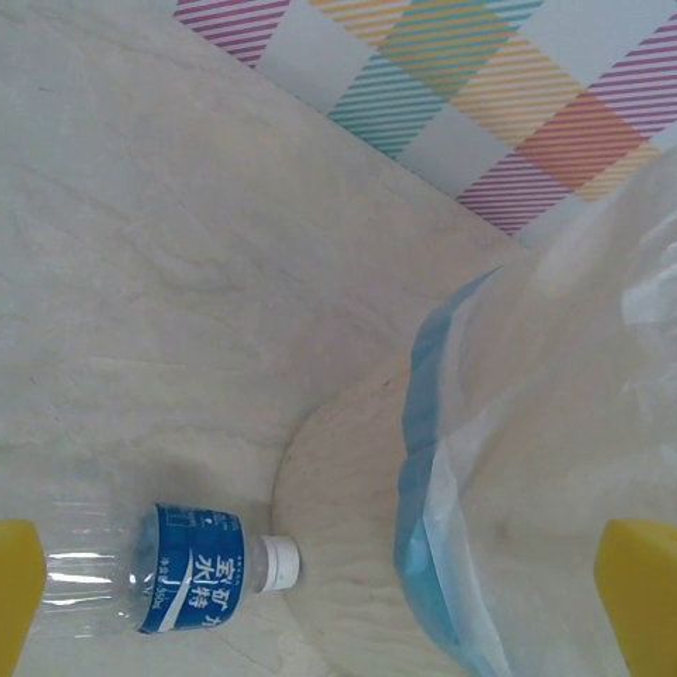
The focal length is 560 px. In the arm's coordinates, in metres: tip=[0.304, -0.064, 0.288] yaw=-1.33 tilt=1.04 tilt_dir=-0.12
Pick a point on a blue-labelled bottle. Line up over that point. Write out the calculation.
Blue-labelled bottle: pixel (161, 567)
Spot straight below the gripper: (60, 605)
Offset right in the image ≈ 0.035 m
Offset up in the image ≈ 0.015 m
Image right, in the arm's axes = (cos(yaw), sin(yaw)) = (cos(-1.33), sin(-1.33)) = (0.238, -0.971)
Image up, in the arm's axes = (-sin(yaw), cos(yaw)) = (0.971, 0.238)
Move = offset right × image right + offset up × image up = 0.035 × (0.238, -0.971) + 0.015 × (0.971, 0.238) = (0.023, -0.030) m
Goal = tip + move = (0.304, -0.064) + (0.023, -0.030) = (0.327, -0.094) m
Distance to move = √(0.023² + (-0.030)²) = 0.038 m
Lined up before moving (within 0.02 m)? 0.038 ≥ 0.02, so no
